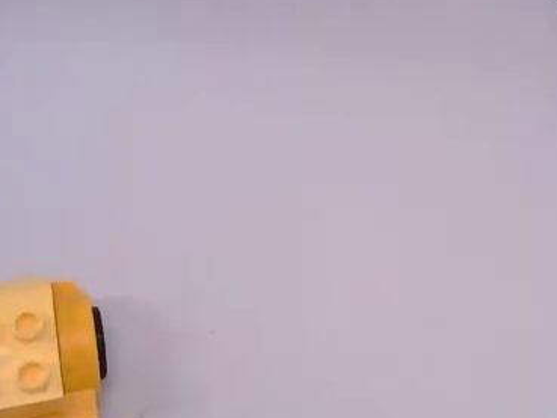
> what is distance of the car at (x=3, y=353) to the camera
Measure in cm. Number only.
18.7
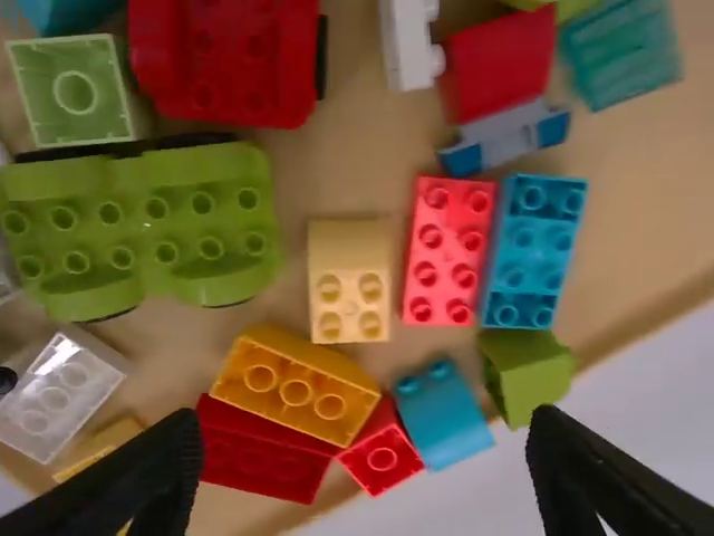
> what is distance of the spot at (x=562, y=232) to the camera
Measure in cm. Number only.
17.3
